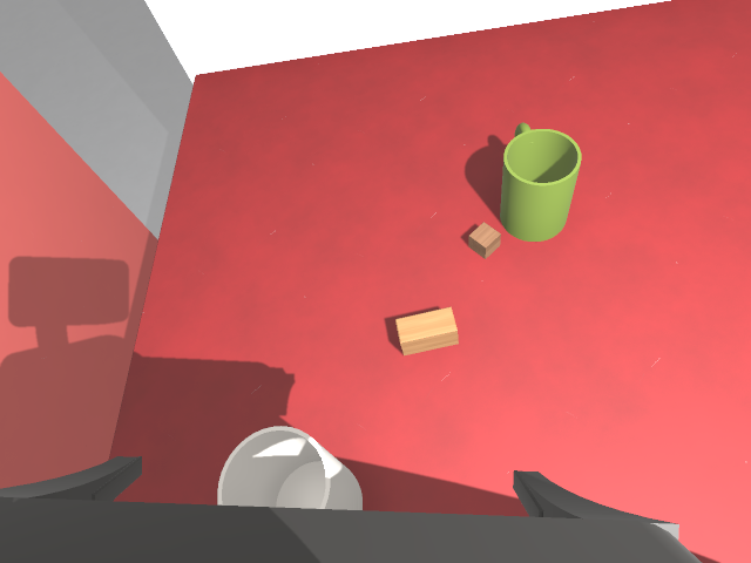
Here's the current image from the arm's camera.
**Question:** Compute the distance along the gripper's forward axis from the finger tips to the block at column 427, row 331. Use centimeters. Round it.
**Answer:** About 33 cm

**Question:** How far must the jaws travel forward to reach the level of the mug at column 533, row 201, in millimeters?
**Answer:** About 339 mm

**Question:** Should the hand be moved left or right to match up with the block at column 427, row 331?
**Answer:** Right

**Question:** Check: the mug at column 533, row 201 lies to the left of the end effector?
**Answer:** No

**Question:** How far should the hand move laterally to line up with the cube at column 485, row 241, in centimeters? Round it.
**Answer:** 12 cm right

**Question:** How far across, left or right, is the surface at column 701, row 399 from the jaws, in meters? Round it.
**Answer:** 0.28 m right

